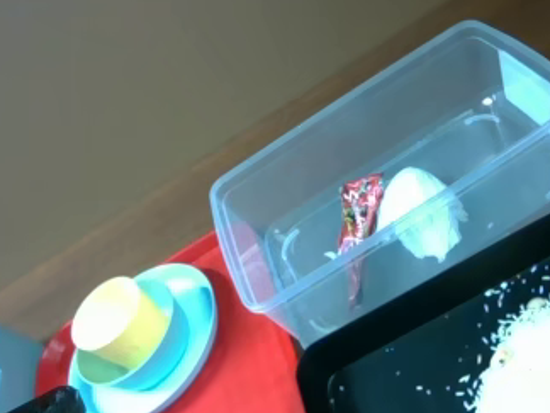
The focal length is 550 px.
At what distance from the camera does point <272, 87> appear in centimetres? Round it.
=> 77 cm
Point <328, 228> or point <128, 235>: which one is nearer the camera?
=> point <328, 228>
distance from camera to point <104, 80> in centimetres? Round it.
=> 71 cm
What's the depth to point <387, 148> in centimetres? Round it.
=> 59 cm
Taking point <97, 33> as the reference, how far behind it is point <5, 269> in depth in centimetres? Round it.
=> 17 cm
